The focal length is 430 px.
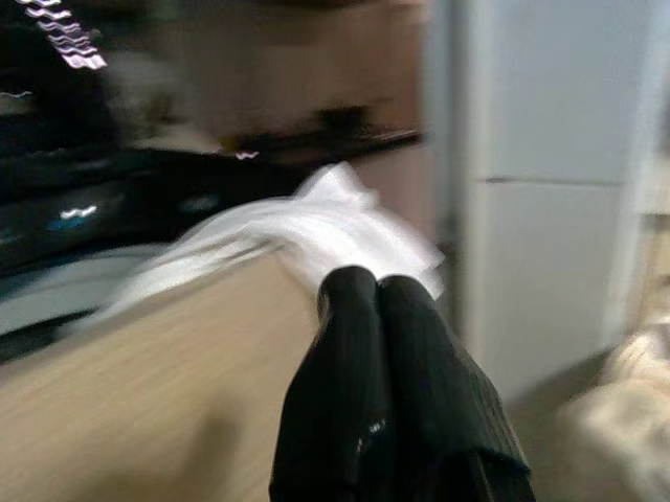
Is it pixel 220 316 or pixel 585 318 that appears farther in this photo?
pixel 585 318

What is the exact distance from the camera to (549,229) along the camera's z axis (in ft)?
1.14

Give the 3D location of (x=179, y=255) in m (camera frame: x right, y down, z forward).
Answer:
(-0.096, 0.001, 0.260)

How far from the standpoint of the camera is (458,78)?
1.090 feet

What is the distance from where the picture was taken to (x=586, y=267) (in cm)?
34.3

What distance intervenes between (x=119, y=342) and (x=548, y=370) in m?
0.35

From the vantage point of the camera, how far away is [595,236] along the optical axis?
1.088ft

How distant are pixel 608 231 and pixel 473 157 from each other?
4.67 inches

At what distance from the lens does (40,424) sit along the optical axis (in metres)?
0.17

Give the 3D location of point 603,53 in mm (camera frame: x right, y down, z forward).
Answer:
(181, -136, 284)

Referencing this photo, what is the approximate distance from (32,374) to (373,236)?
21.3 cm

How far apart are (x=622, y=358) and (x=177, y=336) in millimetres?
324

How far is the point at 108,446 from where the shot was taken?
0.19m

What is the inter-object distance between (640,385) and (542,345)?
0.286 ft

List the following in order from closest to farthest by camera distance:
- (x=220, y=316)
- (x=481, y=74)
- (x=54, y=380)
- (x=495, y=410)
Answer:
(x=495, y=410), (x=54, y=380), (x=220, y=316), (x=481, y=74)

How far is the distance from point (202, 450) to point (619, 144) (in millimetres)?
339

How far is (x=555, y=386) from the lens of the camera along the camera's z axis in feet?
1.26

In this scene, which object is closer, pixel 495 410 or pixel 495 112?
pixel 495 410

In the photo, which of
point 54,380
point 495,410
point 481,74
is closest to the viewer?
point 495,410

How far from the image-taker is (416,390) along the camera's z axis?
62 mm

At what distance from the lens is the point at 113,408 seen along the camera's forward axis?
189mm

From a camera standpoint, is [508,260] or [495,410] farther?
[508,260]

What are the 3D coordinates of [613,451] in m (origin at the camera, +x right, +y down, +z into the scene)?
(0.184, 0.130, 0.279)
